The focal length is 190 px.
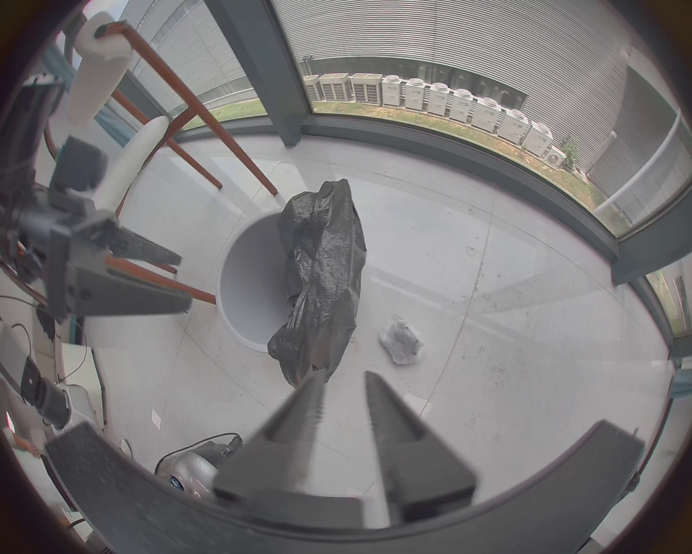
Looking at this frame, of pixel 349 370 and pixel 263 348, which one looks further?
pixel 349 370

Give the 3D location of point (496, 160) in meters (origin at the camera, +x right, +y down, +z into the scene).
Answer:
(0.496, -0.386, 0.444)

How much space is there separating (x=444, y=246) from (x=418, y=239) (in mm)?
75

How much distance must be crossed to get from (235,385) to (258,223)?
0.493 m

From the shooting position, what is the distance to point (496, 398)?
34.4 cm

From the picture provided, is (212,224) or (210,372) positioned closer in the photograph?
(210,372)

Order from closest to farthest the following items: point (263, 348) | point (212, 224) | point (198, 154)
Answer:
point (263, 348) < point (212, 224) < point (198, 154)

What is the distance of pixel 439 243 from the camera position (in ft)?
1.555

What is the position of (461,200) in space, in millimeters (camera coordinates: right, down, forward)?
(355, -236, 491)

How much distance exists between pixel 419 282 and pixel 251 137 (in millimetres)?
1054

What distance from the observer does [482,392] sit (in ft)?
1.176

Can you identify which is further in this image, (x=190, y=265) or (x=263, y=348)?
(x=190, y=265)

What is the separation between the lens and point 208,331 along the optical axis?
0.537 metres

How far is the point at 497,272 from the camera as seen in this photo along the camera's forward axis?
0.423 metres

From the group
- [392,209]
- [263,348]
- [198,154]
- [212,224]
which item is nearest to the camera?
[263,348]

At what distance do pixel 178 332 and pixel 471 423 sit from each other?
1.013m

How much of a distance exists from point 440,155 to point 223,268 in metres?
0.694

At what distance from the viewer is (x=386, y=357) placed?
16.90 inches

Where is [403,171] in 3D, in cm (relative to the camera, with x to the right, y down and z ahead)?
(19.1, -35.2, 55.1)

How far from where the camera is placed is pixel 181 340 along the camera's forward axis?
0.553 m

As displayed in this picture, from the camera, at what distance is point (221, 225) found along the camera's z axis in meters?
0.642

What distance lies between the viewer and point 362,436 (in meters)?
0.386

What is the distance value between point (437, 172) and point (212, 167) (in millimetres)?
1066
